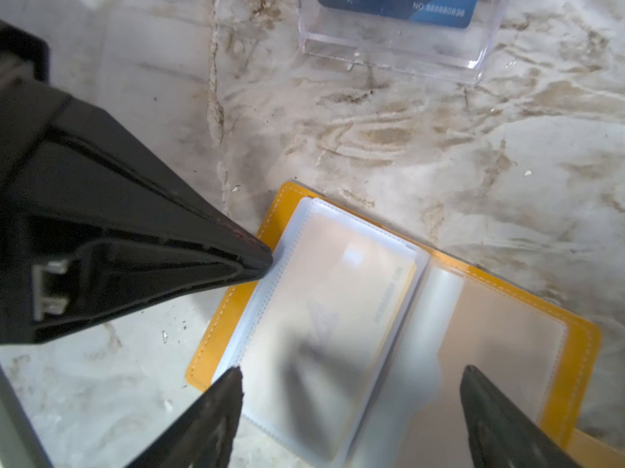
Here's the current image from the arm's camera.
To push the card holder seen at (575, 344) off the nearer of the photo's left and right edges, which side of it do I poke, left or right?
left
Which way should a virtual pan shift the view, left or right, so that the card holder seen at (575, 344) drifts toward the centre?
right
